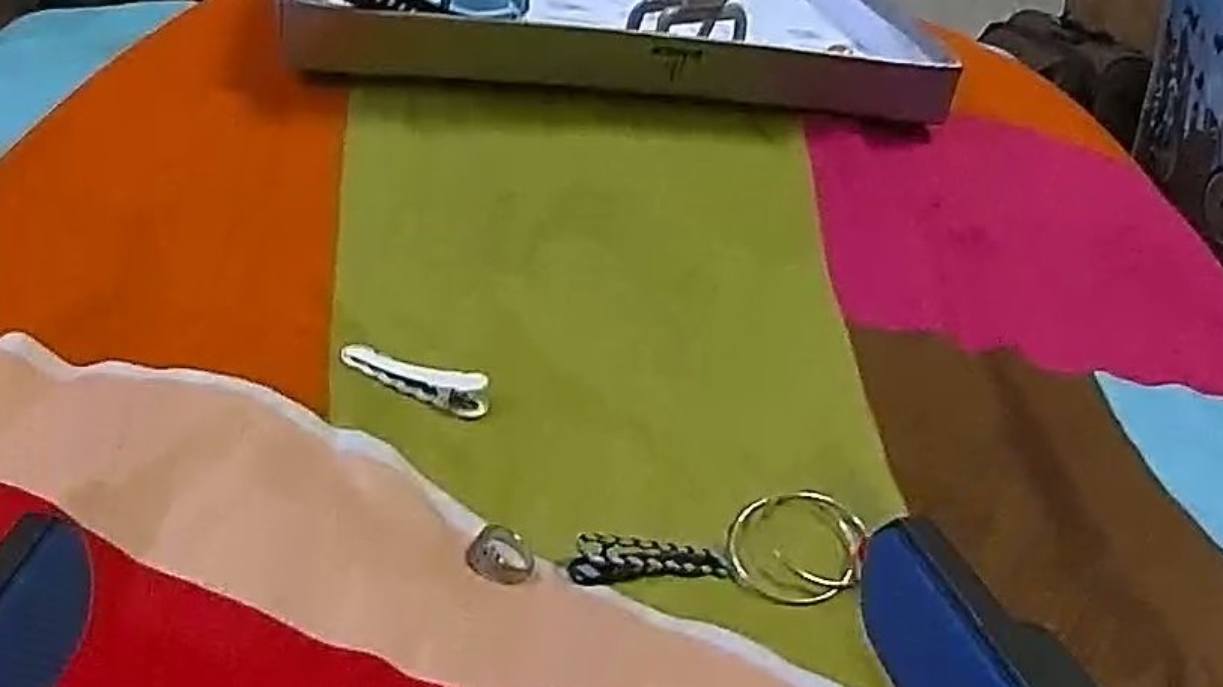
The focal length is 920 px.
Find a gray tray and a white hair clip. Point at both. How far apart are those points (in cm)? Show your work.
Gray tray: at (614, 81), depth ≈ 41.7 cm
White hair clip: at (414, 379), depth ≈ 32.4 cm
Gap across the image ≈ 15.0 cm
Depth gap = 41.7 - 32.4 = 9.3 cm
Distance = sqrt(gap across the image^2 + depth gap^2) = sqrt(15.0^2 + 9.3^2) = 17.6 cm
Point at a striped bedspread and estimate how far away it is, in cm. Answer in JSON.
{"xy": [584, 236], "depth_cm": 39.1}
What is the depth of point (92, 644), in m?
0.198
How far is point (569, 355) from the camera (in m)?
0.354
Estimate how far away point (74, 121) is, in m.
0.411
